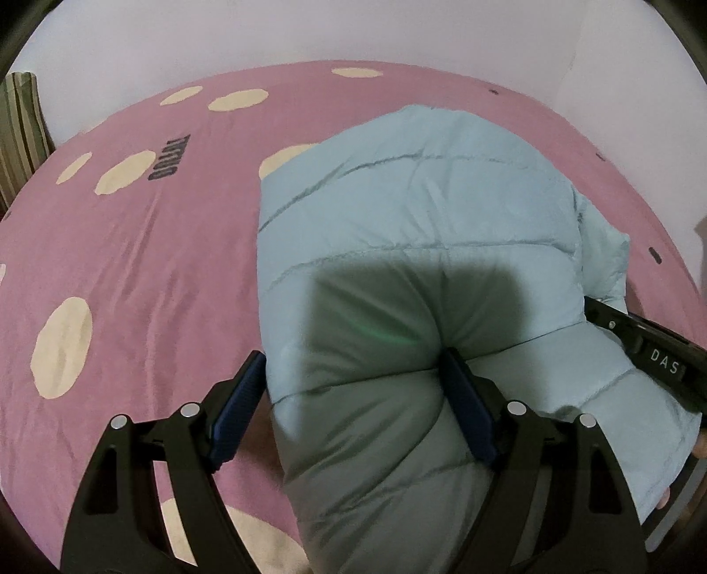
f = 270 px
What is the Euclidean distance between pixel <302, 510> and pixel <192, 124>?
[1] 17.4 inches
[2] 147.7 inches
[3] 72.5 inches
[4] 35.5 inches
1
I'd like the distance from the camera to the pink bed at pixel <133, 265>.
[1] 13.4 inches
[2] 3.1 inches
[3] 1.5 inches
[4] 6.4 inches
4
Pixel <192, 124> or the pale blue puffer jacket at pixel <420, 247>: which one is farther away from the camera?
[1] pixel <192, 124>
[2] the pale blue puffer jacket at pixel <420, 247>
1
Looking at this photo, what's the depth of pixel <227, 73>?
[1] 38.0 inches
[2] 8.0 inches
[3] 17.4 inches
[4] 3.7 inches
3
